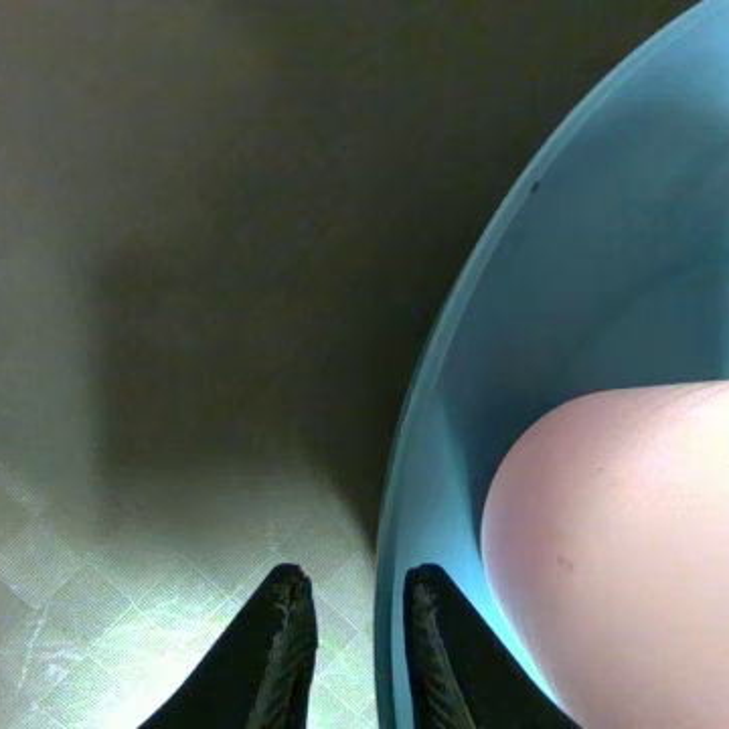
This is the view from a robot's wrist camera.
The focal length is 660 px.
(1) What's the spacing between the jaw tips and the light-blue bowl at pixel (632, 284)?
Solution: 8.3 cm away.
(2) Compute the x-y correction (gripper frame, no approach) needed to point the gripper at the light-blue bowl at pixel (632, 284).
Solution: It's 5.6 cm right and 2.9 cm up in the gripper's frame.
